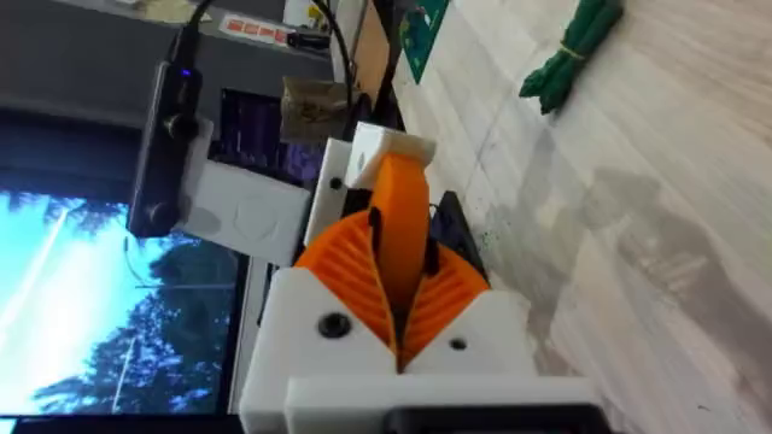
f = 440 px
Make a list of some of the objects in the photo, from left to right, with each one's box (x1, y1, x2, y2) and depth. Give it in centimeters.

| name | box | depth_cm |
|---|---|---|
| white plastic block | [304, 139, 352, 246] | 28.5 |
| white plastic block | [345, 123, 435, 189] | 17.9 |
| green circuit board | [399, 0, 450, 83] | 73.2 |
| green cable bundle | [519, 0, 624, 115] | 31.8 |

